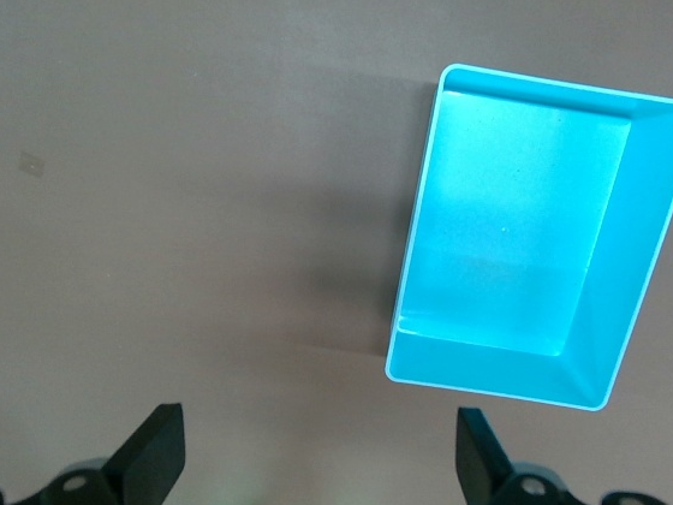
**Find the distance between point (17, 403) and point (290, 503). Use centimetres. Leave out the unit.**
40.3

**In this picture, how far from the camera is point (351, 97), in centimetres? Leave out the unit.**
51.1

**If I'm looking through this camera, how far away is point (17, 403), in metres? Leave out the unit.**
0.654

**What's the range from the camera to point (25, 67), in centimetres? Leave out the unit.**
52.8

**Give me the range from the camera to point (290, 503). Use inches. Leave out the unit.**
26.4

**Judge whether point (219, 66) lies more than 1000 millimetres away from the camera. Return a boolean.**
false

